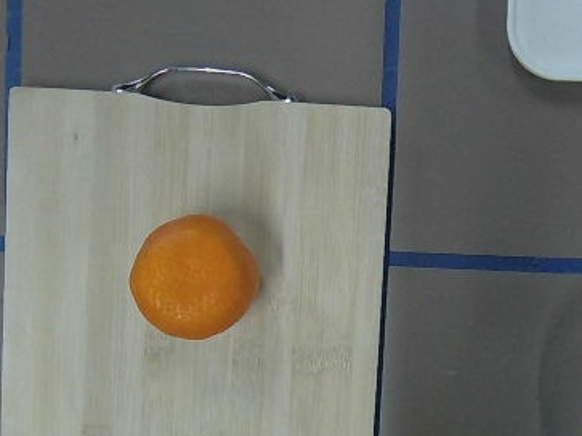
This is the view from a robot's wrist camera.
**Give me the width of the orange, please.**
7.0 cm

